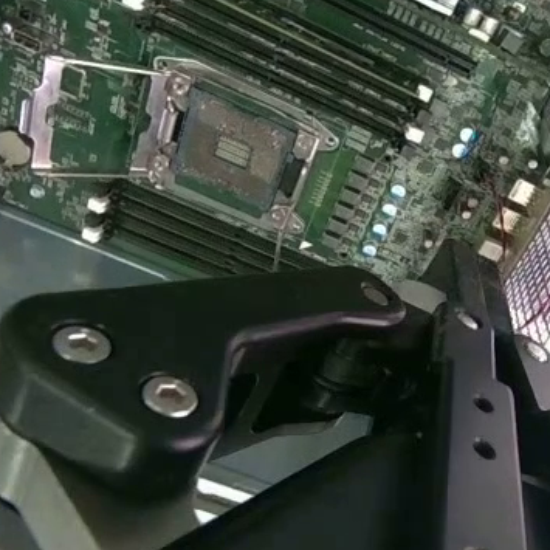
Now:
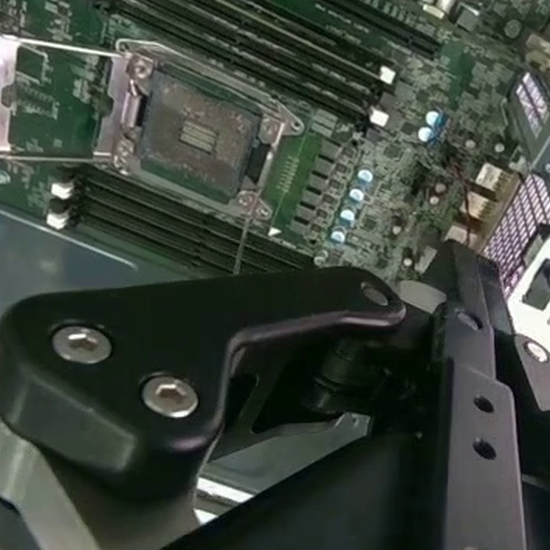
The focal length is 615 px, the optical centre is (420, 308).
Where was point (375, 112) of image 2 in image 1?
[411, 129]
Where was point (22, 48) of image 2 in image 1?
[67, 68]
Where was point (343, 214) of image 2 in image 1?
[375, 228]
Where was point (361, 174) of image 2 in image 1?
[394, 189]
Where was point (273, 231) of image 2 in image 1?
[304, 245]
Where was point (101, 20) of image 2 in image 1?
[140, 38]
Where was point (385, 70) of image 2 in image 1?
[422, 88]
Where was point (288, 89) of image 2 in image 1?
[324, 105]
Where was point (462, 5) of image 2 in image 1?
[505, 27]
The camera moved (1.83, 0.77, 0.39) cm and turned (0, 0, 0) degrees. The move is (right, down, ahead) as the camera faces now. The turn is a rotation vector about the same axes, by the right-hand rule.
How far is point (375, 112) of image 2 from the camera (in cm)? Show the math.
In image 1: (411, 129)
Lens distortion: small
Without the rotation = (411, 129) rotated by (0, 0, 0) degrees = (411, 129)
Parallax in x = 411 - 375 = 36 px
Pixels from centre = 411 - 420 = -9 px
Depth = (focal length * move right - pixels from centre * move ahead) / parallax = (615 * 1.83 - (-9) * 0.39) / 36 = (1125.45 - (-3.51)) / 36 = 1128.96 / 36 = 31.4 cm
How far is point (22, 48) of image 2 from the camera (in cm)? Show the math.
In image 1: (67, 68)
Lens distortion: too large to triangulate
Depth ≈ 31.7 cm
